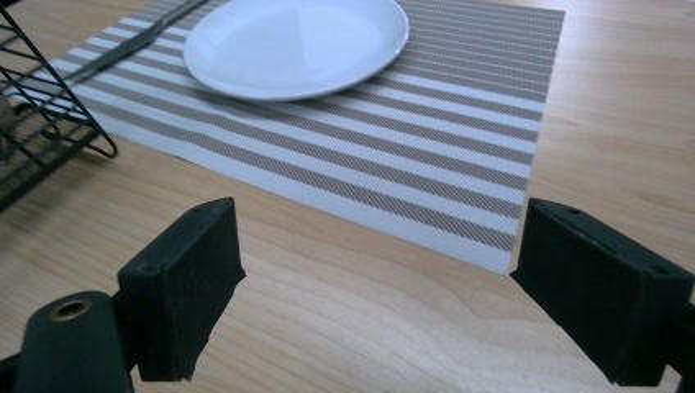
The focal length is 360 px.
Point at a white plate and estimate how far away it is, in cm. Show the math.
Position in the image: (297, 43)
Opposite edges: (184, 50), (400, 50)
Size in the image = 400 - 184 = 216 px
Actual size ~ 18.9 cm
Depth = focal length * actual size / size in the image = 360 * 18.9 / 216 = 31.5 cm
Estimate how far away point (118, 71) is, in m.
0.335
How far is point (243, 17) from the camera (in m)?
0.360
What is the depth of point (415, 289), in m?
0.182
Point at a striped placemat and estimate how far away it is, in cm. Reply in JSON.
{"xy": [426, 156], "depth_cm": 23.7}
